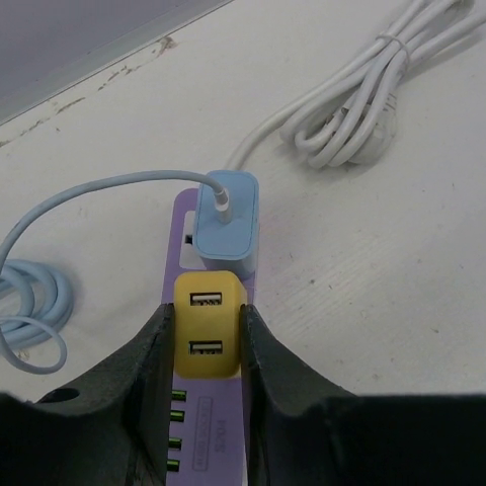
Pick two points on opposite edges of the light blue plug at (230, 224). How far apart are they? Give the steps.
True size ≈ 2.8 cm
Edge pixels: (194, 222), (258, 226)
Size in the image = √((258 - 194)² + (226 - 222)²) = 64 px
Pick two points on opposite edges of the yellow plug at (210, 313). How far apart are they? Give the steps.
True size ≈ 3.8 cm
Edge pixels: (210, 271), (210, 378)
Size in the image = 378 - 271 = 107 px
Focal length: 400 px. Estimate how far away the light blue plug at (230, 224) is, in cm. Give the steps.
Distance = focal length × true size / size in the image = 400 × 2.8 / 64 = 17.5 cm
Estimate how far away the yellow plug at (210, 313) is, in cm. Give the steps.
Distance = focal length × true size / size in the image = 400 × 3.8 / 107 = 14.2 cm
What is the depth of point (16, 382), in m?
0.227
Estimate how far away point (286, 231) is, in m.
0.246
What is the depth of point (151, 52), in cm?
29.6
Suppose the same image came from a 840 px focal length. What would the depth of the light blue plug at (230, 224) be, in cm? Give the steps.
Distance = focal length × true size / size in the image = 840 × 2.8 / 64 = 36.8 cm
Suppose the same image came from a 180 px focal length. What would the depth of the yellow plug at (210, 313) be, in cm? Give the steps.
Distance = focal length × true size / size in the image = 180 × 3.8 / 107 = 6.4 cm
